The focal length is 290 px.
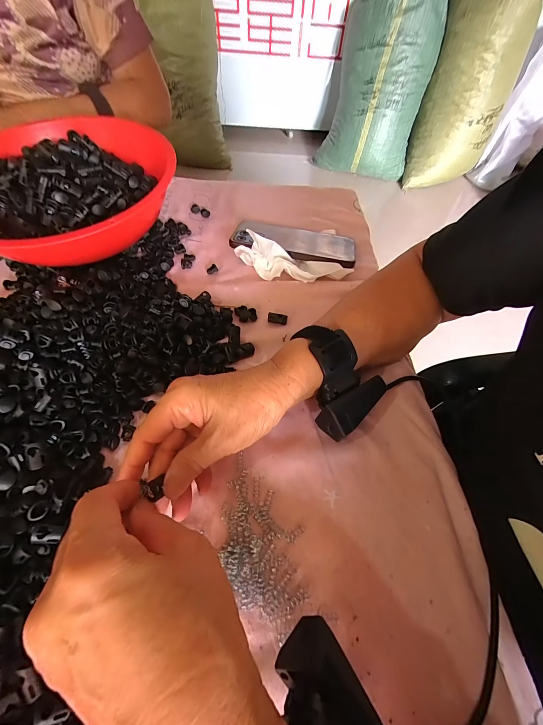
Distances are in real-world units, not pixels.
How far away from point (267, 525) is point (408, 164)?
1.70 m

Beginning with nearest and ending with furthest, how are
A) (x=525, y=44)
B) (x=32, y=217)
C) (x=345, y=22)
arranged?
1. (x=32, y=217)
2. (x=525, y=44)
3. (x=345, y=22)

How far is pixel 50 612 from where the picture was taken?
4.48 inches

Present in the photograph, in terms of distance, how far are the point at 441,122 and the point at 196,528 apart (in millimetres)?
1731

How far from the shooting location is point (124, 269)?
347 mm

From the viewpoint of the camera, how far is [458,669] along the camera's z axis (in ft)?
0.65

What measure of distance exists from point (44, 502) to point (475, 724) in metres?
0.32

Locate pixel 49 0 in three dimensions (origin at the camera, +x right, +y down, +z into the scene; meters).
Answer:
(-0.318, -0.518, 0.426)

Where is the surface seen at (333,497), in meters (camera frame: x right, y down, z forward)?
(0.053, 0.116, 0.248)

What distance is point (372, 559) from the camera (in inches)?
8.94

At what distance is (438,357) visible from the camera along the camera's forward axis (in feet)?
1.30

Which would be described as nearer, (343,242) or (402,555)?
(402,555)

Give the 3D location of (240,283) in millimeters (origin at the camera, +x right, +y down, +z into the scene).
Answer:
(-36, -95, 354)

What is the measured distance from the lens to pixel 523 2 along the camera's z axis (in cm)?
96.9

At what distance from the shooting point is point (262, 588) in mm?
211

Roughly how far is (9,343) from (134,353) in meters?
0.10

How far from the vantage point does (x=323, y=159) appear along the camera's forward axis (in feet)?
4.73

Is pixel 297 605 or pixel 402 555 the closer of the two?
pixel 297 605

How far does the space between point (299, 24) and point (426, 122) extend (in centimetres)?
68.8

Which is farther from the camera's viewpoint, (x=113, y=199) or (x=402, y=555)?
(x=113, y=199)

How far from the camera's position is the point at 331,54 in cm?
141.9

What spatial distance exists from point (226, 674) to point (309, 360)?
18.2 centimetres

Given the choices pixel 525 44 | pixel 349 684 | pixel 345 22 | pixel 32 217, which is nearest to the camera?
pixel 349 684
